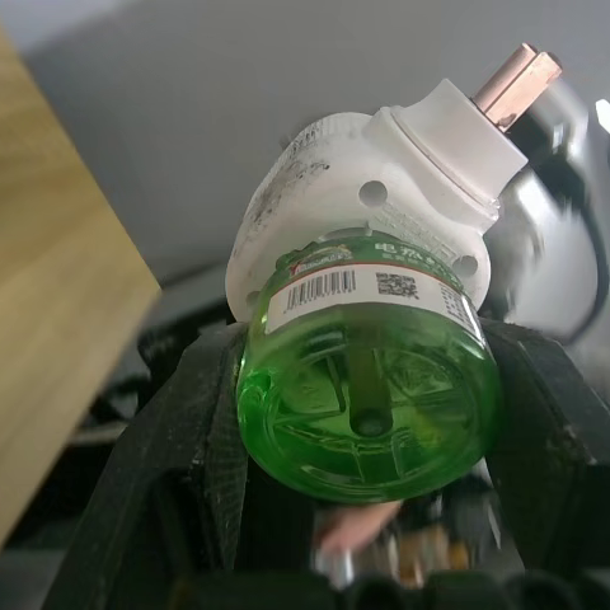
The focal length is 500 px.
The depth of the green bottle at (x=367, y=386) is 7.7 cm.
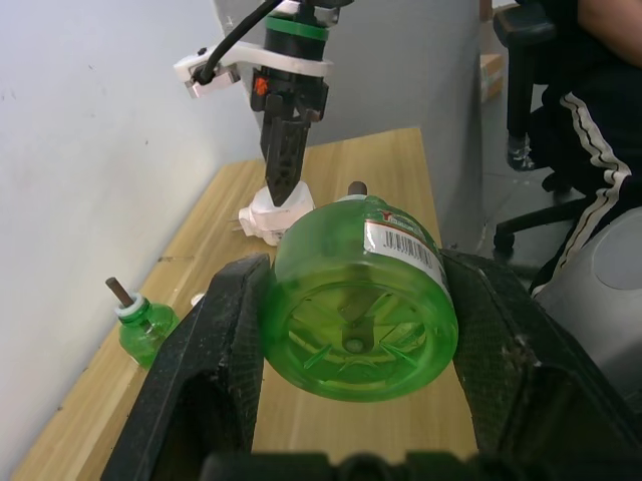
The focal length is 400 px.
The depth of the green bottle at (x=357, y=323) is 8.7 cm.
